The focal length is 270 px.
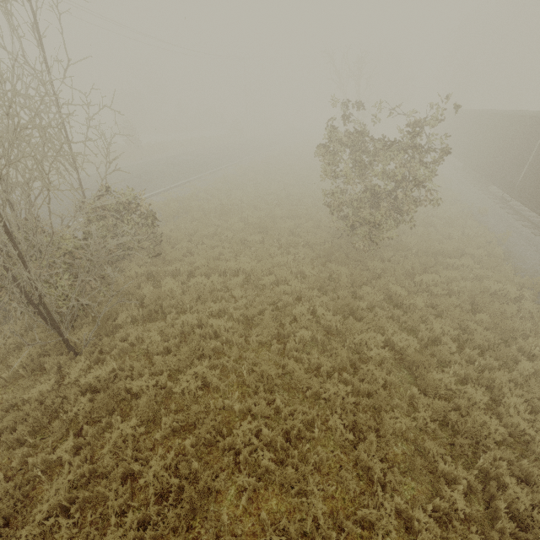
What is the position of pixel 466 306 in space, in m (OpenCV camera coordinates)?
(6.32, 1.18, 8.70)

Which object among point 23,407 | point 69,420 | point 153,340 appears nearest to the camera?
point 23,407

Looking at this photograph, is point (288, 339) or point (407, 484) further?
point (288, 339)

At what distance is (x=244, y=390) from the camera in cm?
611

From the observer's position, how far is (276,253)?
1104cm

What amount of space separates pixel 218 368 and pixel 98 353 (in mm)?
3108

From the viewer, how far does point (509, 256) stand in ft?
37.6

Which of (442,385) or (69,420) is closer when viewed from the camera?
(69,420)

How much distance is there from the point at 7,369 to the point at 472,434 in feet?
33.7

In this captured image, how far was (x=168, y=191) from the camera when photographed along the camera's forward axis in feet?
58.2

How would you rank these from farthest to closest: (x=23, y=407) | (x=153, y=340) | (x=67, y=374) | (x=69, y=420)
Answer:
(x=153, y=340), (x=67, y=374), (x=69, y=420), (x=23, y=407)

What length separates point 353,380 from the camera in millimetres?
6176

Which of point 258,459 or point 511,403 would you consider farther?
point 511,403

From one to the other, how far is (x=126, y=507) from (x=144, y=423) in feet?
4.57

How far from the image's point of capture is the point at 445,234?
44.3 ft

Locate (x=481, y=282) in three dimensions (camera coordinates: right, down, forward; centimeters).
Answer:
(766, 44, 979)

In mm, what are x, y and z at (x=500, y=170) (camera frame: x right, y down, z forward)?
(13642, -5861, 15961)

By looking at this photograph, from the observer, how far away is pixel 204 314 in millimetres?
7758

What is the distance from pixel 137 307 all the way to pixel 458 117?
3249 centimetres

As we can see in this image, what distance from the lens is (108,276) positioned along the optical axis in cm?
886

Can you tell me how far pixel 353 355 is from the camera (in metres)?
6.88
